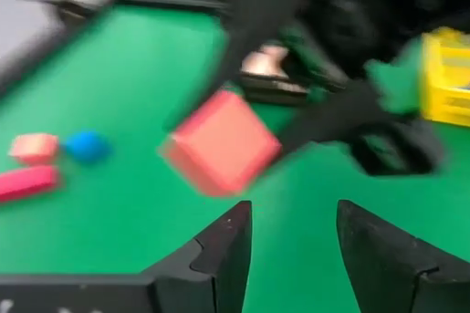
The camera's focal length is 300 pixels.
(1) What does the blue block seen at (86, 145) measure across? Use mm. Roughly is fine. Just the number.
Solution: 37
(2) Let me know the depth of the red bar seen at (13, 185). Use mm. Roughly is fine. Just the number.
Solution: 285
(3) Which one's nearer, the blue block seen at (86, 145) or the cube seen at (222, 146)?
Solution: cube
